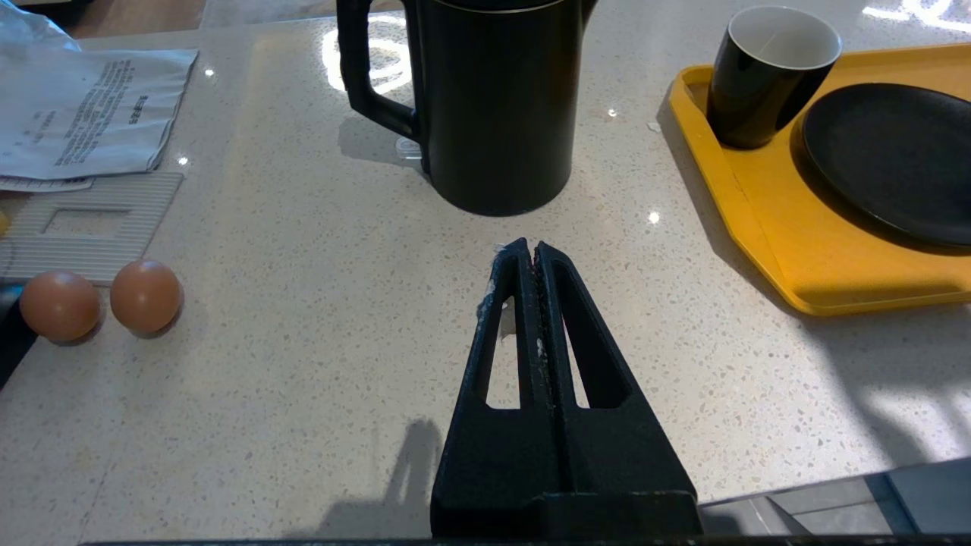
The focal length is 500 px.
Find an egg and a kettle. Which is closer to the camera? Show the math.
Egg: at (58, 298), depth ≈ 36.2 cm
Kettle: at (494, 48), depth ≈ 31.3 cm
Compare the depths: 31.3 < 36.2
Closer to the camera: kettle
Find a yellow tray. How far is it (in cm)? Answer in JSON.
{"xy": [837, 270], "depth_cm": 40.9}
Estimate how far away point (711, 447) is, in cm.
33.5
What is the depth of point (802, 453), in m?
0.333
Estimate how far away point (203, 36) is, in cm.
58.8
